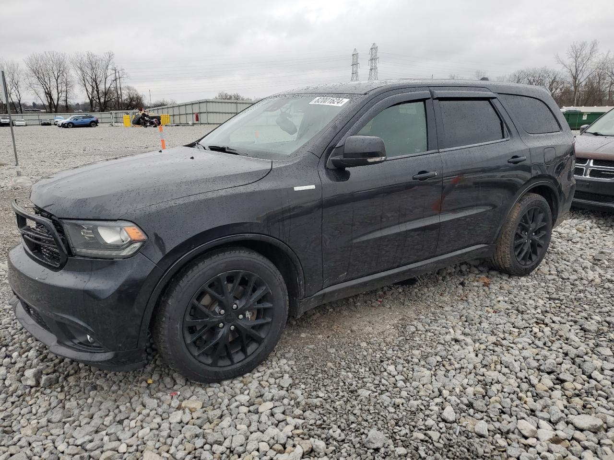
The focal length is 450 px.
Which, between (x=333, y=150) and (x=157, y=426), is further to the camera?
(x=333, y=150)

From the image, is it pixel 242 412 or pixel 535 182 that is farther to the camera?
pixel 535 182

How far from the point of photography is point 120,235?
235cm

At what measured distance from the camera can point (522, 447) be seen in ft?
7.70

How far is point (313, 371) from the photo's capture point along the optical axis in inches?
117

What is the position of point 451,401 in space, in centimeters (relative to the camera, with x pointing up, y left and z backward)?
(-102, -85, -268)

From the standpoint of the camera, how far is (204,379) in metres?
2.73

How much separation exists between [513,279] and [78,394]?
3.85m

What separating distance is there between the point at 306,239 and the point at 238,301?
583 mm

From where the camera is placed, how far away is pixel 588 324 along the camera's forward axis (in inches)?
140

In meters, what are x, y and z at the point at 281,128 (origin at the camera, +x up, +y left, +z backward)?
(0.78, 0.20, -3.49)

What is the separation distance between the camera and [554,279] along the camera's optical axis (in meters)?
4.50

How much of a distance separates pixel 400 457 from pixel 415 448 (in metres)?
0.11

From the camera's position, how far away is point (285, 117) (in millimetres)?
3572

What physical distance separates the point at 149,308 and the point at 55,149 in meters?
19.0

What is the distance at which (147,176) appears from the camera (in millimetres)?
2713

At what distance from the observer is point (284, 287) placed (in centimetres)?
291

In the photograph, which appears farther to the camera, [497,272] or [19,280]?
[497,272]

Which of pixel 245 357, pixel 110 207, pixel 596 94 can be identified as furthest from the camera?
pixel 596 94

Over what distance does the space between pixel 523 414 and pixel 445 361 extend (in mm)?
614

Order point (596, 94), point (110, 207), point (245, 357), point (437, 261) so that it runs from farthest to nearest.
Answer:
point (596, 94) → point (437, 261) → point (245, 357) → point (110, 207)

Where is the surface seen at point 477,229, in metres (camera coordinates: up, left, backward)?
(0.00, -1.47, -3.91)

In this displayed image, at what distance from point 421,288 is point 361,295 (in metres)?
0.61
